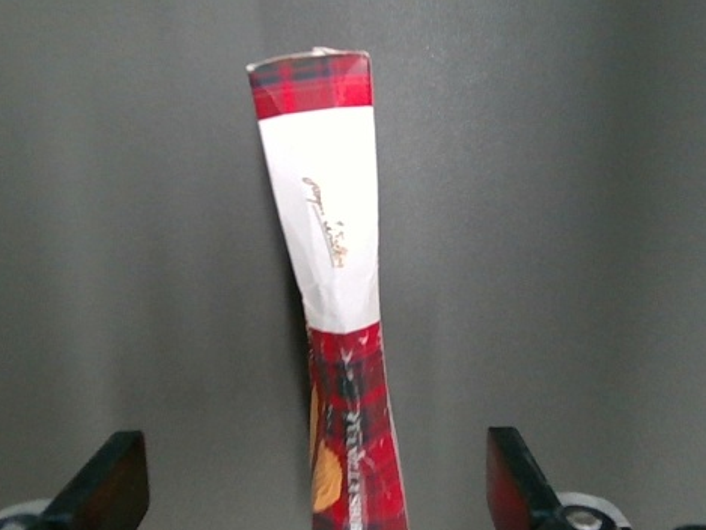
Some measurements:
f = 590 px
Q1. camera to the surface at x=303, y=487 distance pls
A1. The camera sees the surface at x=303, y=487 at a depth of 321 mm.

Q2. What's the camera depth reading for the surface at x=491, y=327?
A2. Seen from the camera, the surface at x=491, y=327 lies at a depth of 307 mm.

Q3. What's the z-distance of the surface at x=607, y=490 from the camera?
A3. The surface at x=607, y=490 lies at roughly 320 mm from the camera.

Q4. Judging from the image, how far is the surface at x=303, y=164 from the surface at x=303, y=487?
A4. The surface at x=303, y=164 and the surface at x=303, y=487 sit about 198 mm from each other.

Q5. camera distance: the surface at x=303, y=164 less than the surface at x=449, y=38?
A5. Yes

